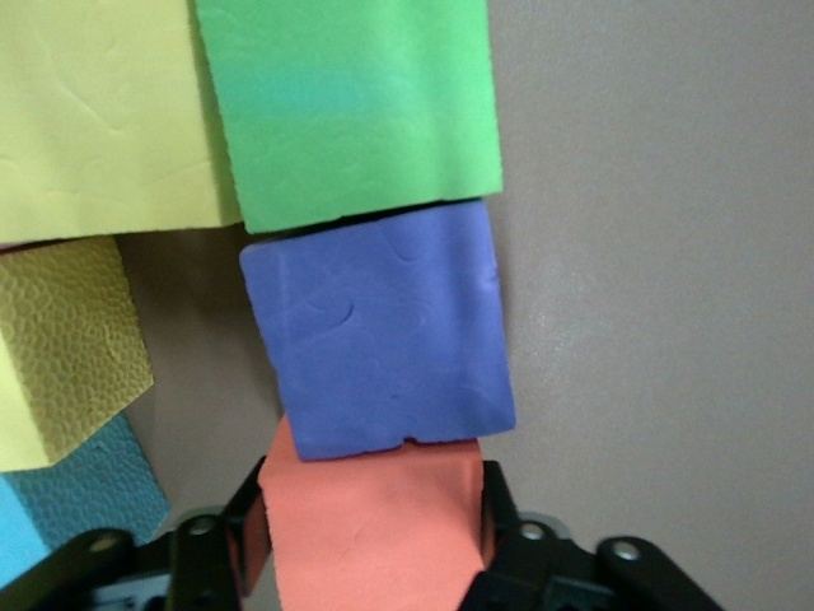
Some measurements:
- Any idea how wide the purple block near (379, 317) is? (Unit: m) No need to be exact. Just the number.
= 0.06
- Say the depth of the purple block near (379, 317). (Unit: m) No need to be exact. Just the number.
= 0.12
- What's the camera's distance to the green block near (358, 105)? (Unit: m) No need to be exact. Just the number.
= 0.10
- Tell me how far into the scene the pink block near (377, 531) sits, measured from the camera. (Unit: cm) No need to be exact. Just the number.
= 14
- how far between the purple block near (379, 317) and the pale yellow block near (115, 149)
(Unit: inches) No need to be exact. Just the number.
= 3
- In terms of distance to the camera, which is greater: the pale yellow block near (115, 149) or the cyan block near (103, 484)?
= cyan block
